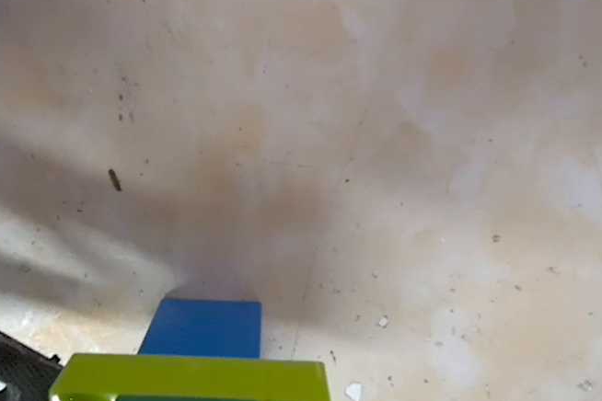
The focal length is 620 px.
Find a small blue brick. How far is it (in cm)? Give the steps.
Pixel: (202, 329)
Edge pixels: (149, 326), (261, 330)
Apparent size = √((261 - 149)² + (330 - 326)²) = 112 px
Real size ≈ 3.2 cm
Depth = focal length · real size / apparent size = 620 · 3.2 / 112 = 17.7 cm
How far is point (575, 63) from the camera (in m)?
0.171
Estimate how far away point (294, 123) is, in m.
0.180
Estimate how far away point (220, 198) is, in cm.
18.6
